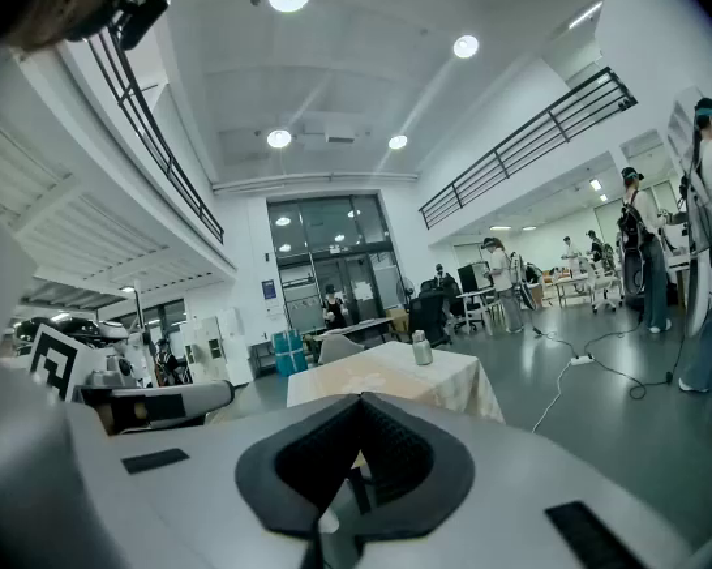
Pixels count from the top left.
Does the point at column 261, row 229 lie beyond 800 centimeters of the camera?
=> nope
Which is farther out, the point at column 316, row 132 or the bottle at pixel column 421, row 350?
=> point at column 316, row 132
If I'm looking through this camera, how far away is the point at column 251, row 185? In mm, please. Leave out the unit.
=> 4629
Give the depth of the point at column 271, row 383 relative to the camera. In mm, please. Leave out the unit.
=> 3399
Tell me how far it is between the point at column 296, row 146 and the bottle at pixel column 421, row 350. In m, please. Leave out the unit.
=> 5.541
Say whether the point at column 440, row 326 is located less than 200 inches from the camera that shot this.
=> yep
